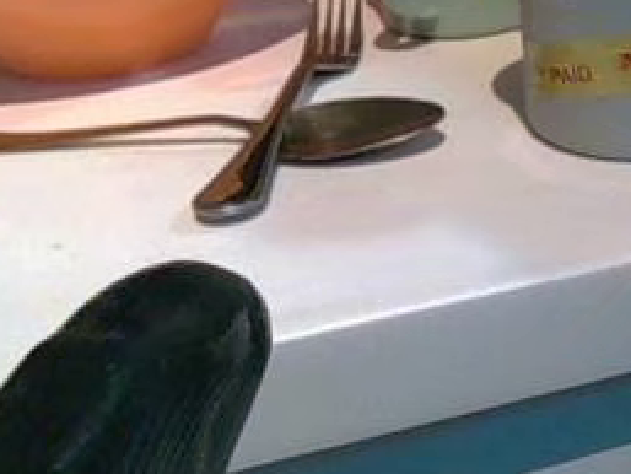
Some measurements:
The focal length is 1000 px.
1. Okay, how far behind the spot at pixel 197,426 does the spot at pixel 499,399 sit?
174 millimeters
2. I'd like the distance from the camera to the spot at pixel 317,276.
267 millimeters
3. In three-dimensional space, how far apart are the spot at pixel 271,175 and the spot at pixel 575,453?
127 millimeters
4. Compute the depth of the spot at pixel 330,126 in camera coordinates.
345 millimeters
